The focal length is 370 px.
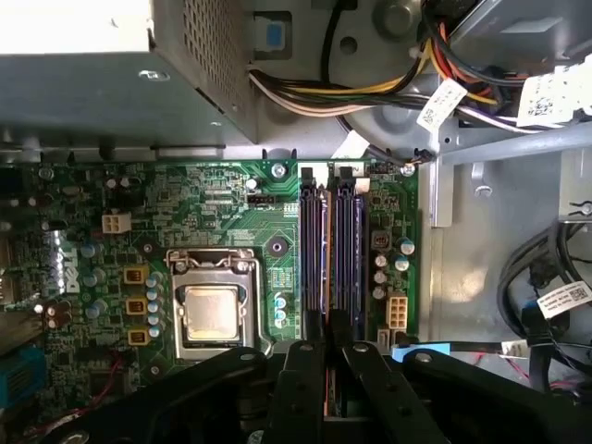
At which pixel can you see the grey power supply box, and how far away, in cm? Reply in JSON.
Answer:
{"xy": [103, 75], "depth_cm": 7.5}

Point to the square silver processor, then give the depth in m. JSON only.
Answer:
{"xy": [211, 312], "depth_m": 0.210}

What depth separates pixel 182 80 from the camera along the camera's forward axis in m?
0.080

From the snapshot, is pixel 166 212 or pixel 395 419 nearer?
pixel 395 419

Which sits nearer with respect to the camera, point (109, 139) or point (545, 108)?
point (545, 108)

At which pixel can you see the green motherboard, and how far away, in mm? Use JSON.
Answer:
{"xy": [214, 204], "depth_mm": 208}

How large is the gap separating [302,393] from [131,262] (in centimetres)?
15.7

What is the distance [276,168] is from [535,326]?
17.4cm

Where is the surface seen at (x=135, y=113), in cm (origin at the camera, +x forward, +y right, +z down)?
(11.5, -5.1, -3.6)

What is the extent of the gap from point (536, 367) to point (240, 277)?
16.6 centimetres

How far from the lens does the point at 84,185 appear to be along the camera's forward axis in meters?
0.208

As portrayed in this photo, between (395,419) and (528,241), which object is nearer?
(395,419)

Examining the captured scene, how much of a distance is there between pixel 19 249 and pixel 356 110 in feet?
0.696

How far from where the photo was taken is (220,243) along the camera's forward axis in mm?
210

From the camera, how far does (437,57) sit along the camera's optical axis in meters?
0.166

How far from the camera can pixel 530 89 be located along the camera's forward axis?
108 millimetres

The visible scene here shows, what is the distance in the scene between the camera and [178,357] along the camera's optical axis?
214 mm

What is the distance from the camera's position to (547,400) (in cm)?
8.5

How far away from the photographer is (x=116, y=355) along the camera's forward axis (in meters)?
0.218

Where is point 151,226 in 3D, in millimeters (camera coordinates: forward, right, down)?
(210, -84, 0)
